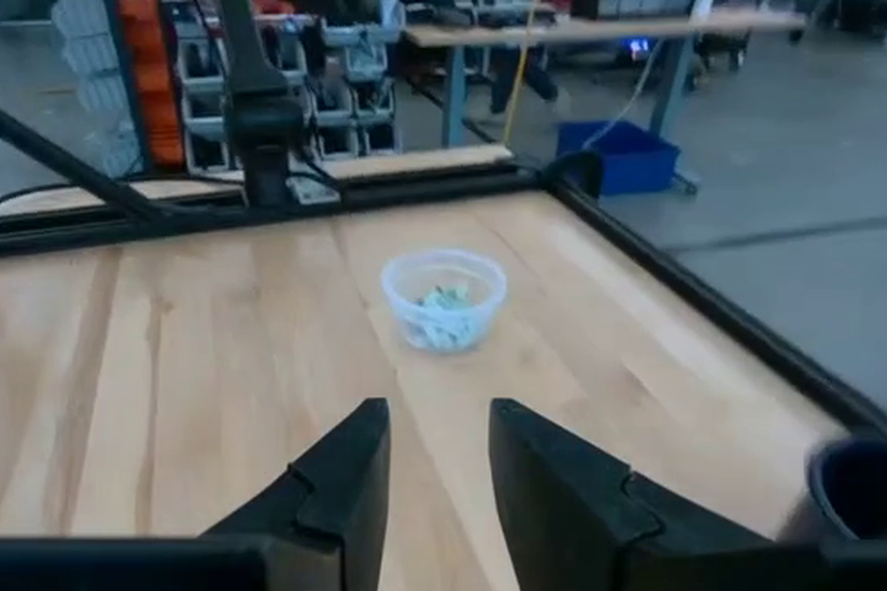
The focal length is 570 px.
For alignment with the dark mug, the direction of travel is right.
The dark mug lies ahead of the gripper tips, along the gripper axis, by 15.5 centimetres.
